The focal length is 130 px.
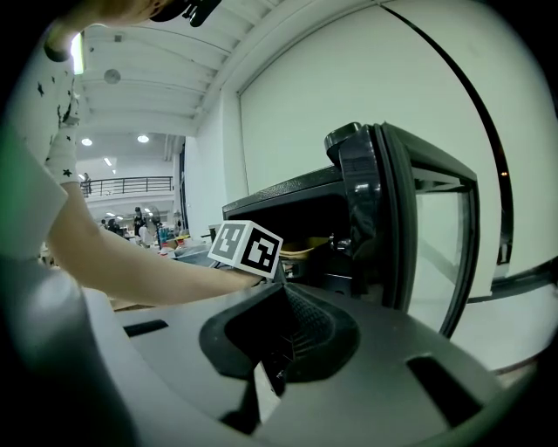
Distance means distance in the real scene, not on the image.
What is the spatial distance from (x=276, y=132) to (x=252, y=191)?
0.560 m

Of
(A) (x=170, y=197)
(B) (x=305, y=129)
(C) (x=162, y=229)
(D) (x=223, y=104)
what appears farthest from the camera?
(A) (x=170, y=197)

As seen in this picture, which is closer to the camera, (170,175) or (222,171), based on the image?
(222,171)

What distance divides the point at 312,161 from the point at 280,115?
50.3 centimetres

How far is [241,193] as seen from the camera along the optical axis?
1216 millimetres

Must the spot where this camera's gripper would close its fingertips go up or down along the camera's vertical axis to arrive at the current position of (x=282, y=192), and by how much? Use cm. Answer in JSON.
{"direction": "up", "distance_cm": 9.5}

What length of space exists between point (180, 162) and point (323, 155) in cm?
591.2

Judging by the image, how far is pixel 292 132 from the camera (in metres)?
0.808

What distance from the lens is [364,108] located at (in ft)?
1.582

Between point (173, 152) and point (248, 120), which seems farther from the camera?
point (173, 152)

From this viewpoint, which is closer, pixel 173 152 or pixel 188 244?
pixel 188 244

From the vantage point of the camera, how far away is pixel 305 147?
760 millimetres

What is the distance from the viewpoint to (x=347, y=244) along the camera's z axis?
0.167m

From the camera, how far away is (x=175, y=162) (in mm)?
4273

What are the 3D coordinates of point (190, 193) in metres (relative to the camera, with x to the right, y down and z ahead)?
(-1.735, -0.506, 2.187)

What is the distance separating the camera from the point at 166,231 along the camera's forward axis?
3948 millimetres

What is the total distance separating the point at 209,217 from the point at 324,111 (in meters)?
1.559

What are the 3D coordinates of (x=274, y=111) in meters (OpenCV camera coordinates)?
(-0.061, -0.879, 0.888)

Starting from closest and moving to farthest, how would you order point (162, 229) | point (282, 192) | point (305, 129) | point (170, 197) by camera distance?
point (282, 192), point (305, 129), point (162, 229), point (170, 197)

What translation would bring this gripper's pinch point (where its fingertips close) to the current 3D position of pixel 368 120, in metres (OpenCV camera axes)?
(0.433, -0.540, 0.380)

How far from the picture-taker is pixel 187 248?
4.094 feet

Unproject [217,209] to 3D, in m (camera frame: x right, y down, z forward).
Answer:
(-0.668, -0.104, 1.287)

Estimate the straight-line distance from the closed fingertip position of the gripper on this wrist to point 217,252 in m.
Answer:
0.115

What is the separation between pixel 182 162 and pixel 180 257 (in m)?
5.095

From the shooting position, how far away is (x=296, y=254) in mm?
256

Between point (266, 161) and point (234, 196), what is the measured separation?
440mm

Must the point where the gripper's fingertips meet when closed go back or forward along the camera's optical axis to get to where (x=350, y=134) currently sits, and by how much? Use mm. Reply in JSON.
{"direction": "back", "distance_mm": 24}
